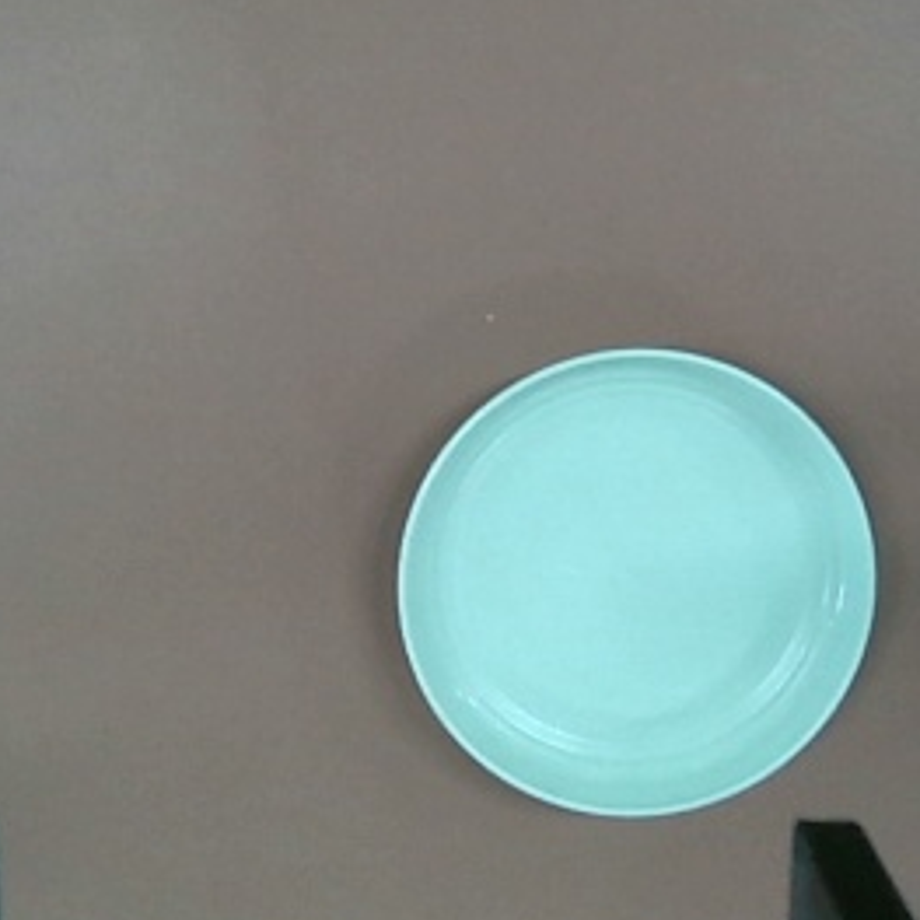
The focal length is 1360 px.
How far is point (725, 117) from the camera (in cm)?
56.1
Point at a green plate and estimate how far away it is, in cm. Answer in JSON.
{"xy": [638, 543], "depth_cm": 57.6}
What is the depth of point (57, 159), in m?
0.55
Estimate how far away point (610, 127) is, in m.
0.56
